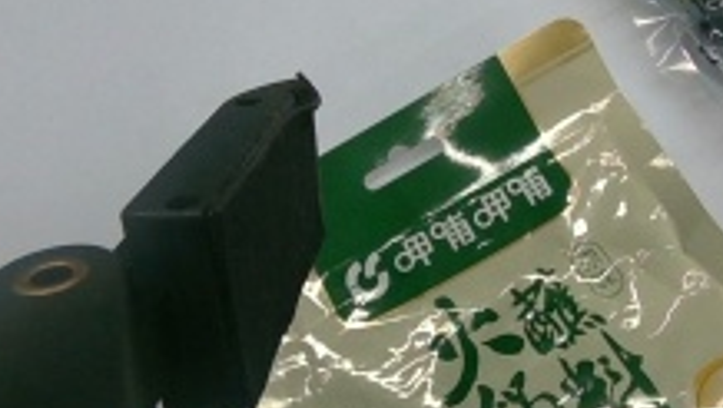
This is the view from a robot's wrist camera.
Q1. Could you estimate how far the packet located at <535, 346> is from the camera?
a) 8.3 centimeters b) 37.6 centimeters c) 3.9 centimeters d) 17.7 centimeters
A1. d)

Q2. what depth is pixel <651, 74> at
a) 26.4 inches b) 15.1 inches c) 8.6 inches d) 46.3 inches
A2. c)

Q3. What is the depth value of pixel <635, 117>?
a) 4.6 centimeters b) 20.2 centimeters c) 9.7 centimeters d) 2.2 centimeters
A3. b)

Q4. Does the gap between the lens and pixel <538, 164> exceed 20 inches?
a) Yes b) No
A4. b)

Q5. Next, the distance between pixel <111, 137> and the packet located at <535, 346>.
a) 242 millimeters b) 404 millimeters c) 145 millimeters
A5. c)

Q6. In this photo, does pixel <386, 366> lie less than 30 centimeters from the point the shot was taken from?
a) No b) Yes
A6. b)

